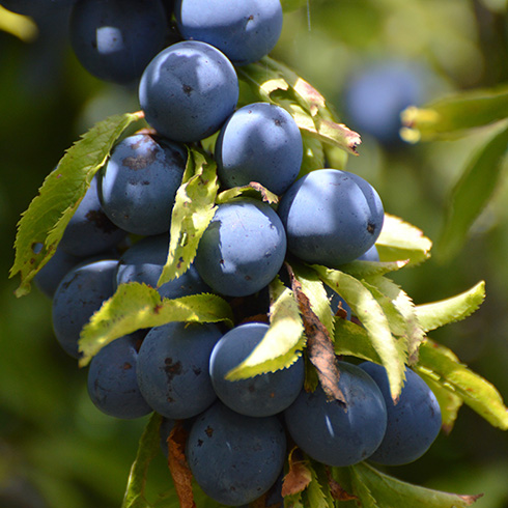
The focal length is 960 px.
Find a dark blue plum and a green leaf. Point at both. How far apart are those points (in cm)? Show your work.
Dark blue plum: at (331, 217), depth ≈ 13.8 cm
Green leaf: at (62, 198), depth ≈ 14.4 cm
Offset across the image ≈ 4.0 cm
Depth offset = 14.4 - 13.8 = 0.6 cm
Straight-line distance = sqrt(offset across the image^2 + depth offset^2) = sqrt(4.0^2 + 0.6^2) = 4.0 cm
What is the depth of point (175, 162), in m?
0.14
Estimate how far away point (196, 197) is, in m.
0.14
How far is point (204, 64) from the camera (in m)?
0.14
